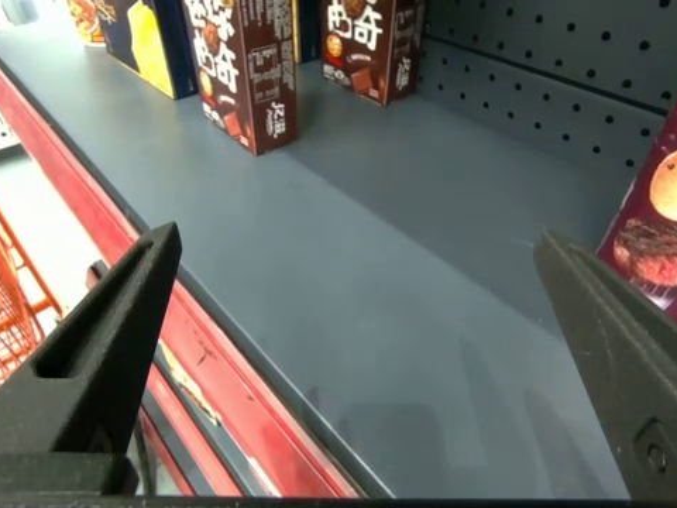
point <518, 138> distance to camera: 41.0cm.
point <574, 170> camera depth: 36.3cm.
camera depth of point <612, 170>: 36.1cm.
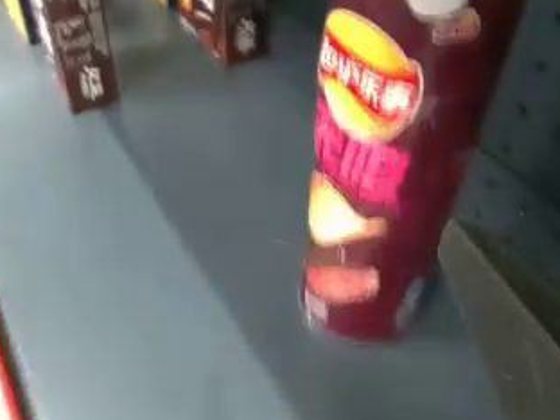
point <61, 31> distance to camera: 42.2cm.
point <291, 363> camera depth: 33.3cm.
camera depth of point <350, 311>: 31.3cm.
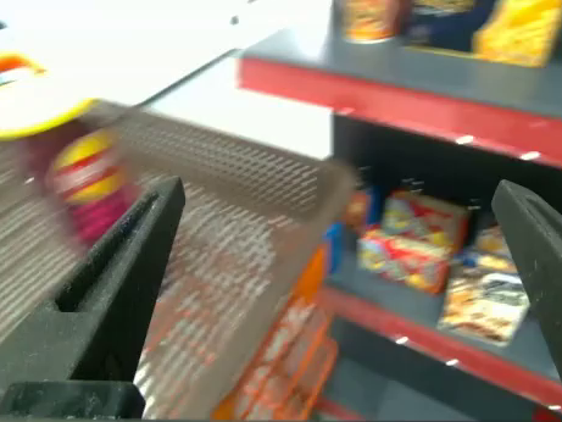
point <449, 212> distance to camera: 70.9cm.
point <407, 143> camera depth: 72.3cm.
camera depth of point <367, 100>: 45.5cm.
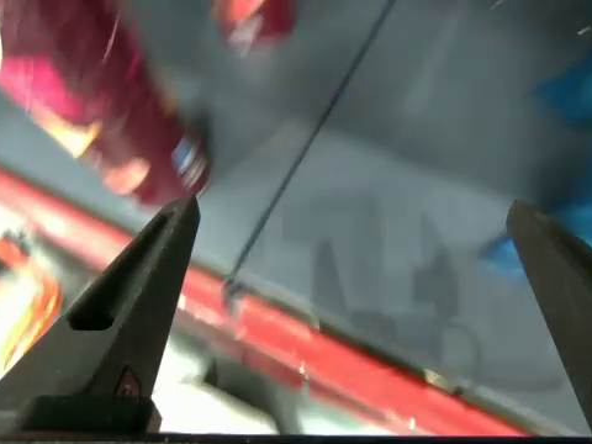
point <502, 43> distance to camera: 32.1cm.
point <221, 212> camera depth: 28.2cm.
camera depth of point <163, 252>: 9.9cm.
